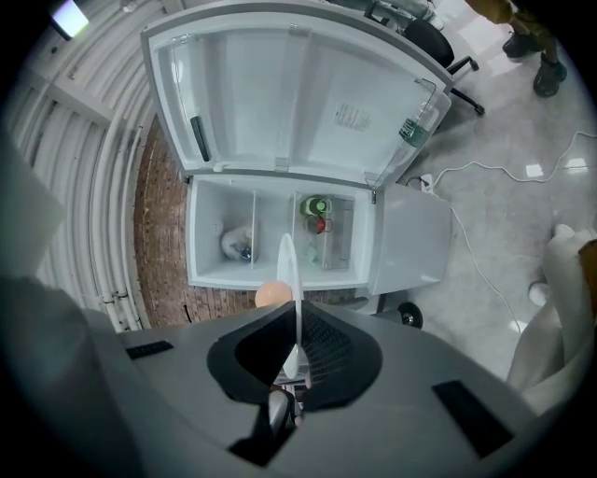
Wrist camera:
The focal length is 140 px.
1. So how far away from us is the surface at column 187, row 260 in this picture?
~49.5 cm
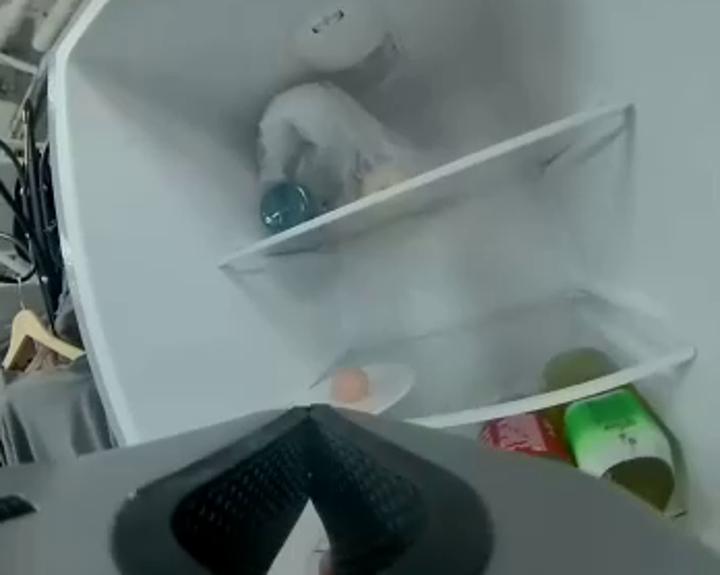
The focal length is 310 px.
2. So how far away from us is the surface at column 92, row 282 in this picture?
~18.0 cm
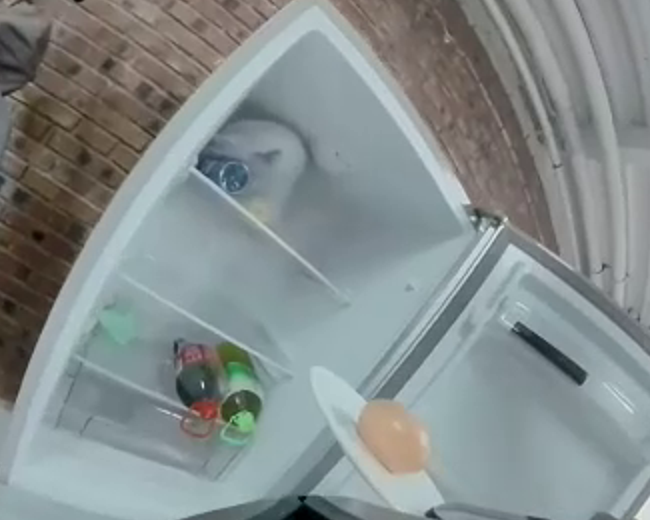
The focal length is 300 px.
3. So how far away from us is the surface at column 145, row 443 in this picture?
~44.4 cm
